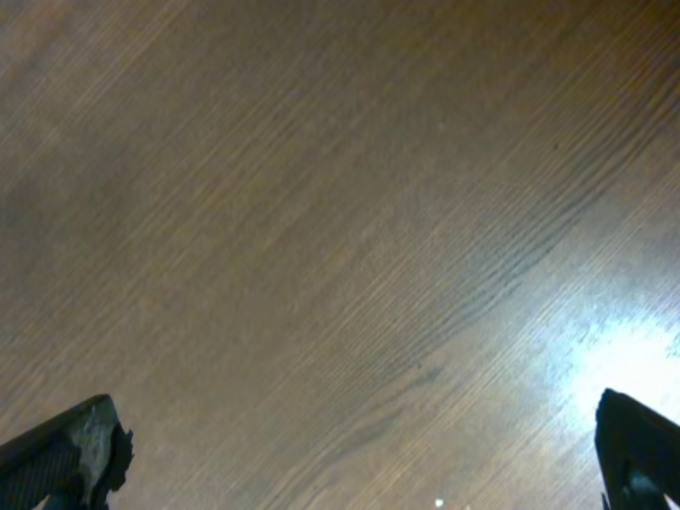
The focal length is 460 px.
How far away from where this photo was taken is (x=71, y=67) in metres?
0.288

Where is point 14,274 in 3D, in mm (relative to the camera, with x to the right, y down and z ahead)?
(-204, 12, 287)

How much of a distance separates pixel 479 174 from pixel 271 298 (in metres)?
0.155

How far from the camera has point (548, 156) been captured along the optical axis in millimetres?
297

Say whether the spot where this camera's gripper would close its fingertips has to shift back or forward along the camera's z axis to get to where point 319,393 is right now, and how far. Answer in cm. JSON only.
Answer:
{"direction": "forward", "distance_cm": 19.8}

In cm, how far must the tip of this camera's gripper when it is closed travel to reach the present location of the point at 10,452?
5.6

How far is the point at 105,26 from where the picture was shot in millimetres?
288

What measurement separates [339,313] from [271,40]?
0.589ft

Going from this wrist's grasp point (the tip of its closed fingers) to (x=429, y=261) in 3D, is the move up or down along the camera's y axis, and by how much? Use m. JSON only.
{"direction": "up", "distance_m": 0.030}

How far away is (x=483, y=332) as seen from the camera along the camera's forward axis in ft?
0.971

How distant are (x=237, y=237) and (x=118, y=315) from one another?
0.294 ft

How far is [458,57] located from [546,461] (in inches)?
10.56

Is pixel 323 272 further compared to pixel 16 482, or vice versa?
pixel 323 272

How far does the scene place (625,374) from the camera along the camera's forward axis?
299mm

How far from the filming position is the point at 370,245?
29.3cm

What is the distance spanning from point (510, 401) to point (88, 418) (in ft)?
0.897

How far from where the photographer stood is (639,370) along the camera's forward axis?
29.9 cm

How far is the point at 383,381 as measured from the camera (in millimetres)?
294

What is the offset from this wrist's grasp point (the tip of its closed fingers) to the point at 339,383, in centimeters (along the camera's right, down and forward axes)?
(0.0, 4.7, 19.8)

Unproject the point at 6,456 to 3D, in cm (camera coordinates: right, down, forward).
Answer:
(-5.0, 3.0, 6.8)

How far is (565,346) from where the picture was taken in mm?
298

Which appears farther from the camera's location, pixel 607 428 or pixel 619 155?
pixel 619 155

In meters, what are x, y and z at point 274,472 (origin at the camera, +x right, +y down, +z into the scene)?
(-0.042, 0.138, 0.292)

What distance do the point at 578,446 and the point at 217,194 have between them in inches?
11.22

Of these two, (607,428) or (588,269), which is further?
(588,269)
